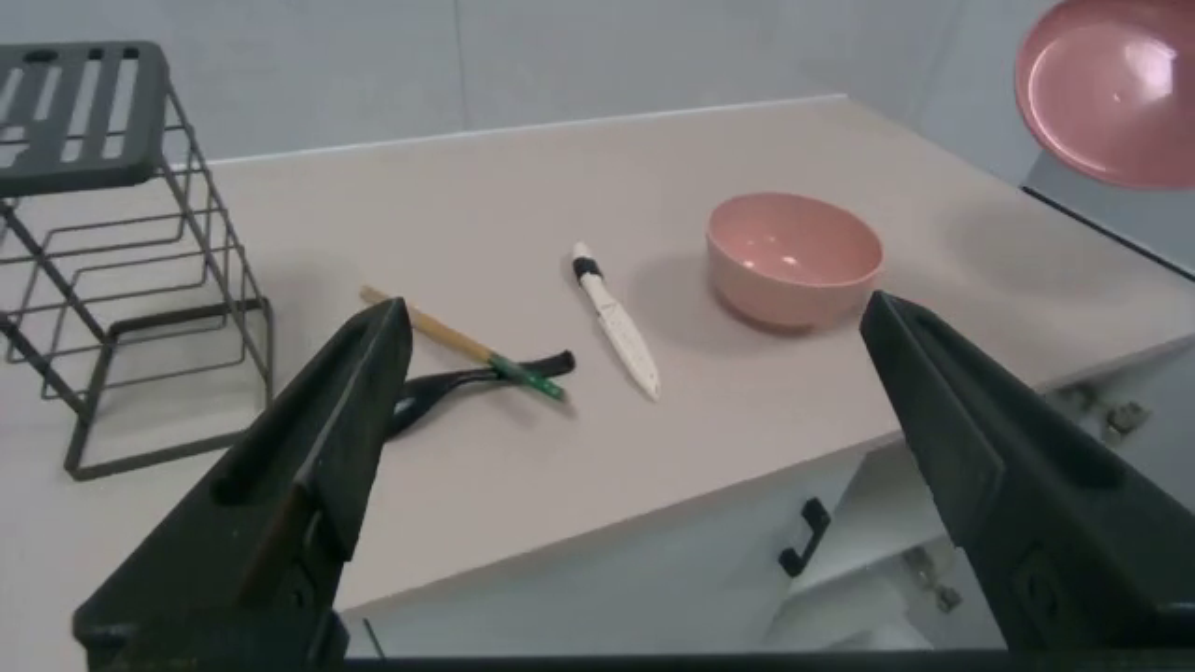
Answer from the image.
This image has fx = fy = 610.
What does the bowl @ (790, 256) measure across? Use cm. 14.3 cm or so.
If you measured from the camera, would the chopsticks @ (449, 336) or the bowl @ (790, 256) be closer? the chopsticks
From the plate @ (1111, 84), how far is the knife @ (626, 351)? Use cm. It comes to 44.0 cm.
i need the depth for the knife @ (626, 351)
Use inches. Its depth is about 19.4 in.
